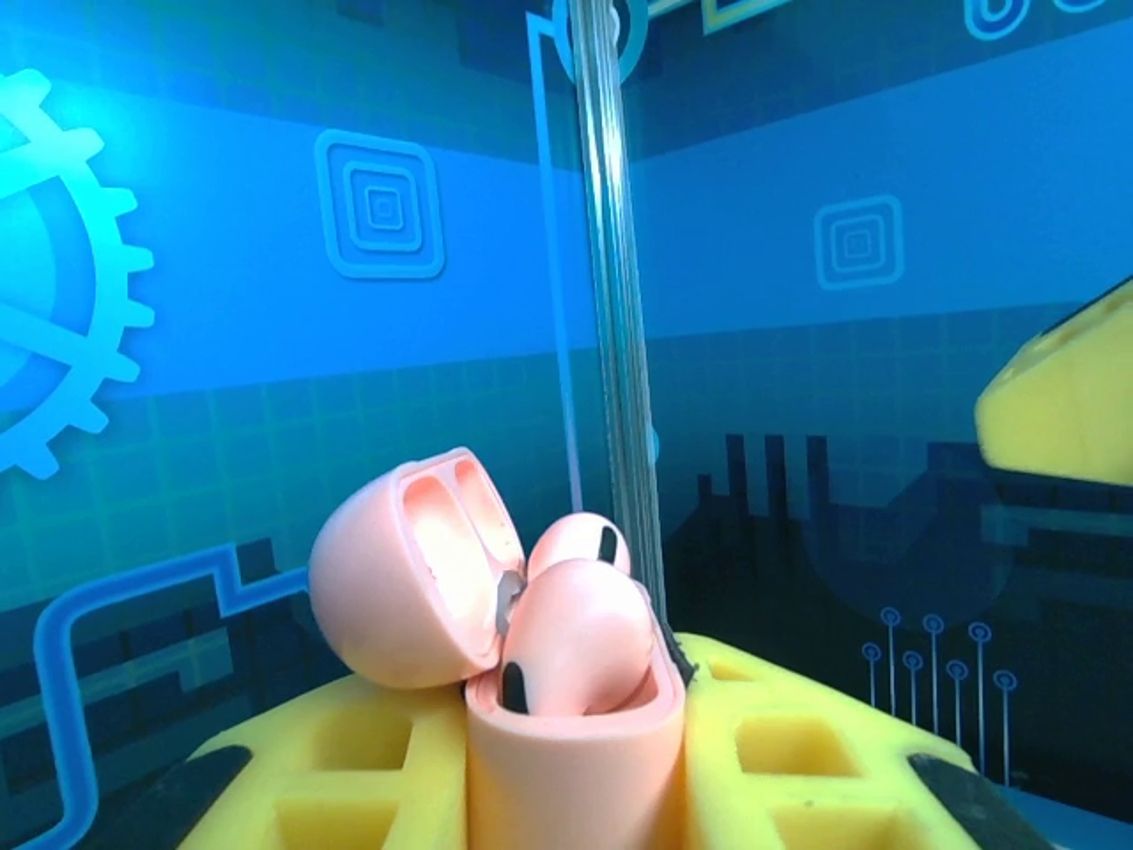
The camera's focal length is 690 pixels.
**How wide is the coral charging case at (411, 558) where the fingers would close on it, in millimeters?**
About 22 millimeters.

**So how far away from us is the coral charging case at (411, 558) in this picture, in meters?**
About 0.066 meters.

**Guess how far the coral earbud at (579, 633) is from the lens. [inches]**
About 2.6 inches.

